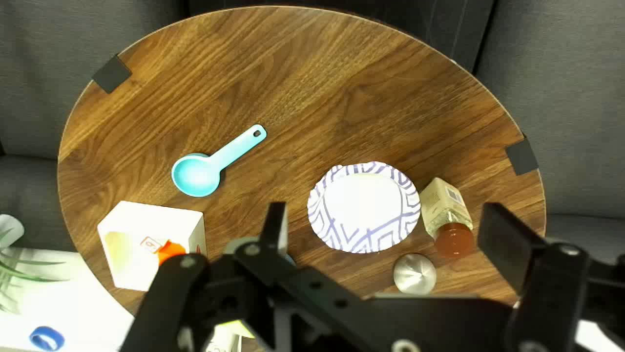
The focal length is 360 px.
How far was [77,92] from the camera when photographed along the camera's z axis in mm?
1204

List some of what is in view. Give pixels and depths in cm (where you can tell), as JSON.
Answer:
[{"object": "box", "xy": [161, 215], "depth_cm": 55.4}, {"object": "block", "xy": [170, 251]}]

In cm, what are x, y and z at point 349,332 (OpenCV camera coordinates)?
(0.7, 3.2, 7.3)

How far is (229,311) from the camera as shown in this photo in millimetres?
115

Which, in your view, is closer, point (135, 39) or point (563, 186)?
point (135, 39)

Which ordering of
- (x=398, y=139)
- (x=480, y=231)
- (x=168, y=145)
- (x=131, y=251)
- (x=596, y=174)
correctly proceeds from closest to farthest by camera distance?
1. (x=480, y=231)
2. (x=398, y=139)
3. (x=168, y=145)
4. (x=131, y=251)
5. (x=596, y=174)

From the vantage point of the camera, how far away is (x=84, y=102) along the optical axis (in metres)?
0.481

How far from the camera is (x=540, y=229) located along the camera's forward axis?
51.6 centimetres

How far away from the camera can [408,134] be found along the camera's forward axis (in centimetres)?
45.8

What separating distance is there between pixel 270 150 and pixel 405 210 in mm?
203

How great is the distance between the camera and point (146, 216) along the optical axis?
54.8cm

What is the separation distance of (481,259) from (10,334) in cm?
151.0

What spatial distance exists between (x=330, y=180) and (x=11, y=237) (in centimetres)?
141.3

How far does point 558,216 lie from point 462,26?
0.757 meters

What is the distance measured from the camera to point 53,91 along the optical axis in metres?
1.212

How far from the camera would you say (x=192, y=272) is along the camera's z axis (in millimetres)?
102

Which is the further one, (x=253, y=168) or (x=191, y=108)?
(x=253, y=168)

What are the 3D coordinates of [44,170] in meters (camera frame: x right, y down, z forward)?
(-1.013, -0.026, 1.344)
